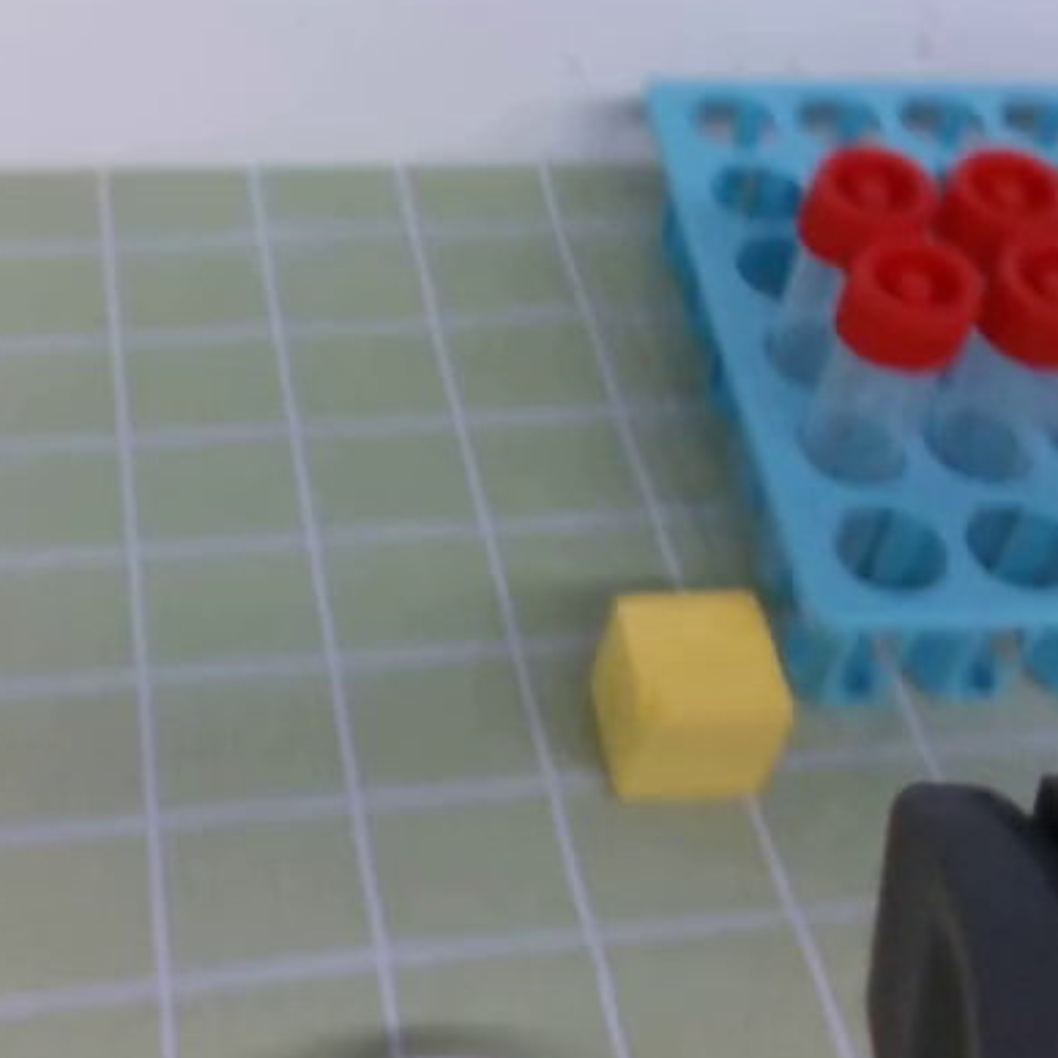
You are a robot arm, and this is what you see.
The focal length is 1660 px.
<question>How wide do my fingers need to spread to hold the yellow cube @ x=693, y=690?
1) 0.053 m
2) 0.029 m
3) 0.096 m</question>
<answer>1</answer>
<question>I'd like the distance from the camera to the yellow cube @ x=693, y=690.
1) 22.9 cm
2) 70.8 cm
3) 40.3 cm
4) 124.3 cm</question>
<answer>3</answer>
